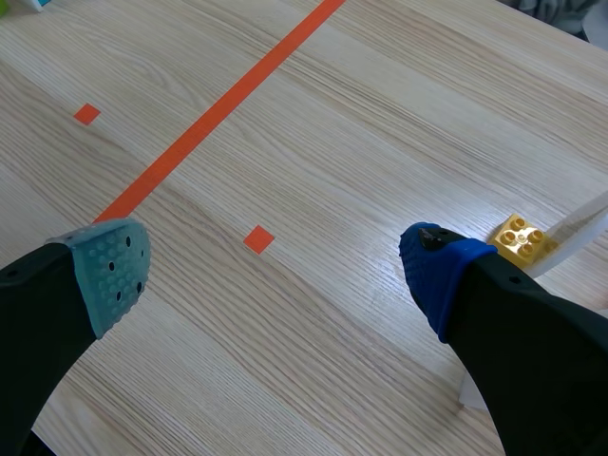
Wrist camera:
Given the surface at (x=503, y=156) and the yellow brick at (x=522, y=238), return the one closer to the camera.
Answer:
the yellow brick at (x=522, y=238)
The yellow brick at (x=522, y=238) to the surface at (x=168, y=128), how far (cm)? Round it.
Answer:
33 cm
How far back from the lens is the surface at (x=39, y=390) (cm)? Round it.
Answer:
8 cm
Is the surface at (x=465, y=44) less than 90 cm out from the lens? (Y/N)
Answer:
Y
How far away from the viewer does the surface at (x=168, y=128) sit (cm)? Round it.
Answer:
36 cm
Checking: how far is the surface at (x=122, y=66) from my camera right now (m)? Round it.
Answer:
0.39 m
